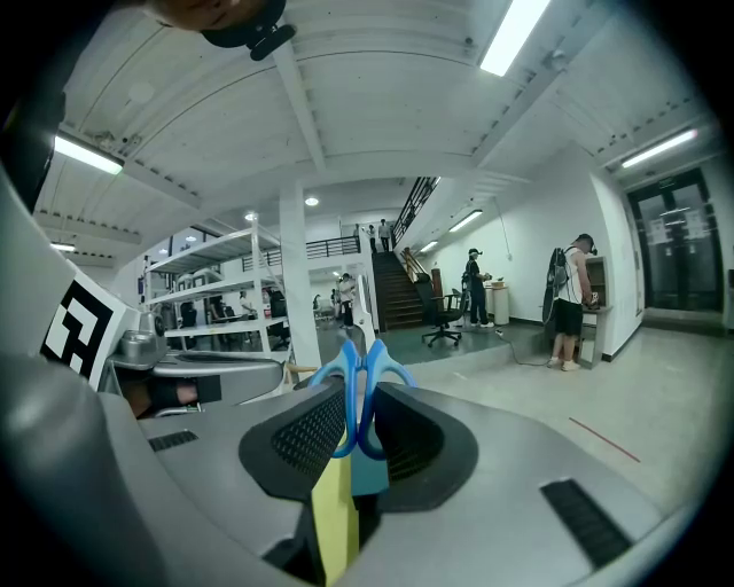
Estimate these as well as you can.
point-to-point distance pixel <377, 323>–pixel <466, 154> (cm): 323
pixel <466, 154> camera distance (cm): 162
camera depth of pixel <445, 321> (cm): 233
